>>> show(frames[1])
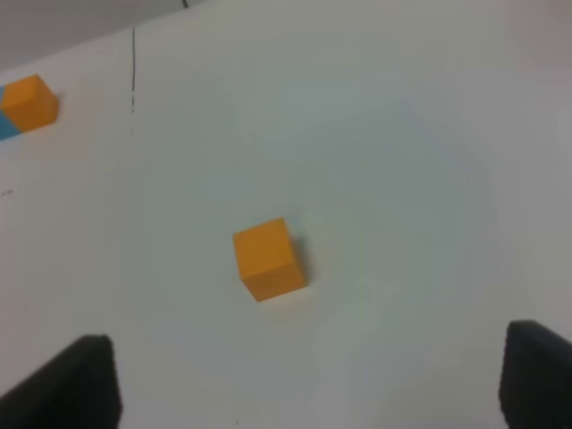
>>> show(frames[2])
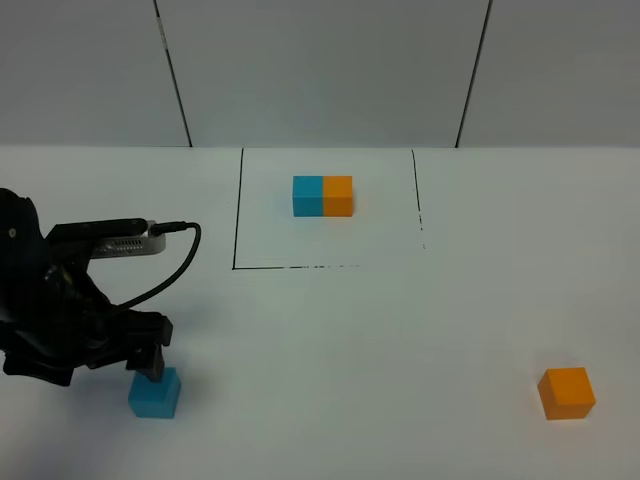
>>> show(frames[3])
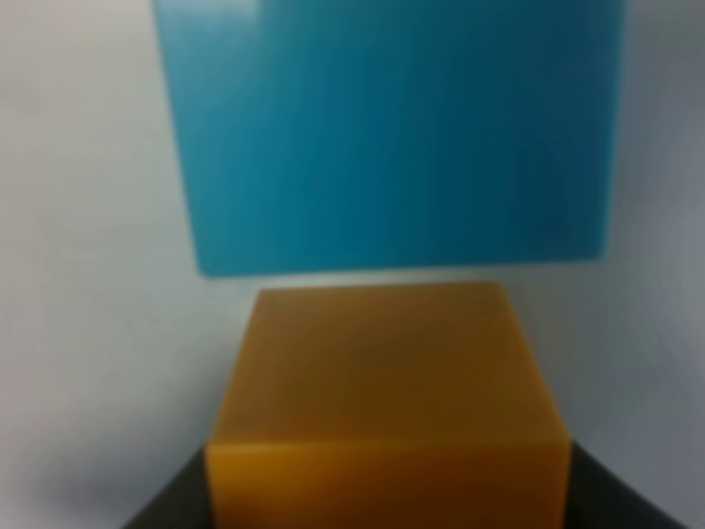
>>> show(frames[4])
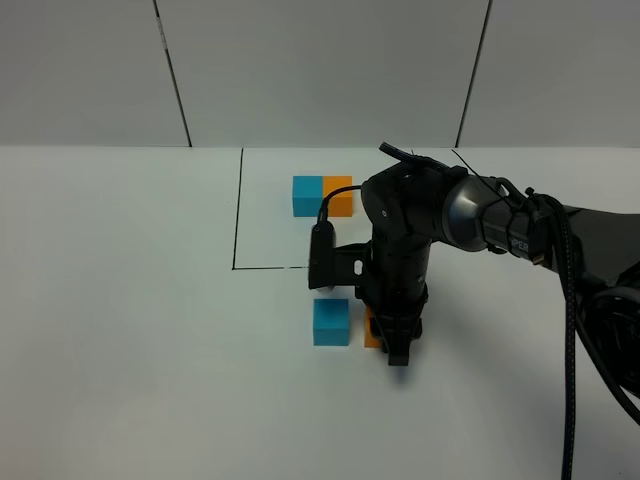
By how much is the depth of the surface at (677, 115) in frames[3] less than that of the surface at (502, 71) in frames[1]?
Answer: 38.2 centimeters.
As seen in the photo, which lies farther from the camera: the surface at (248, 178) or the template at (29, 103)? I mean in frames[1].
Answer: The template at (29, 103).
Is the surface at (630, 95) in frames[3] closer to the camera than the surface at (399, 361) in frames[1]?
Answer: Yes.
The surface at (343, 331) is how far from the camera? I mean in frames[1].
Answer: 38.3 centimeters.
